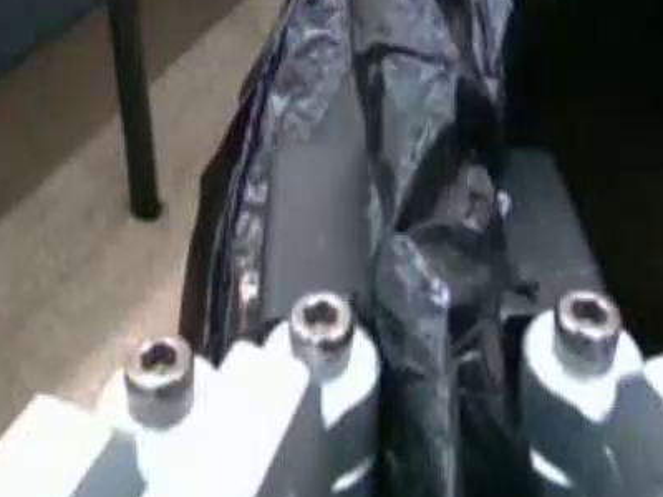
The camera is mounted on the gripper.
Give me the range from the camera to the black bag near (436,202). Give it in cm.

10.2 cm

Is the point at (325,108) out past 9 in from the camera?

no

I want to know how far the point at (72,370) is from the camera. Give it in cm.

61.9 cm

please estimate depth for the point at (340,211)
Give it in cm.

10.7 cm

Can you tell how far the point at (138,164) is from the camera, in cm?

68.6 cm

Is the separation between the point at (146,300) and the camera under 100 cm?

yes

